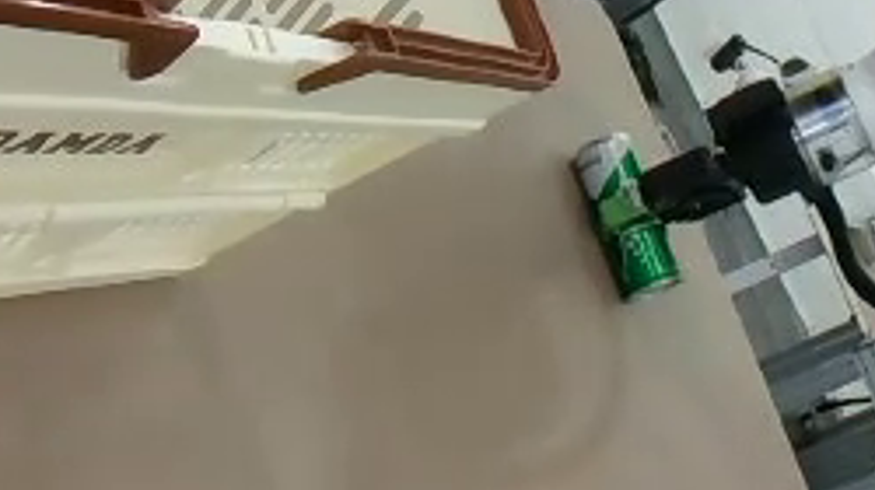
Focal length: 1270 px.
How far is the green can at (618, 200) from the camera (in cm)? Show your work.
Real size ≈ 13.8 cm
Opposite edges: (595, 140), (654, 293)
Size in pixels = √((654 - 595)² + (293 - 140)²) = 164 px
Distance = focal length · real size / size in pixels = 1270 · 13.8 / 164 = 106.9 cm
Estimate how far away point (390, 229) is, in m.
0.748
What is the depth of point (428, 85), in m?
0.428
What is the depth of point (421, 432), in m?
0.685
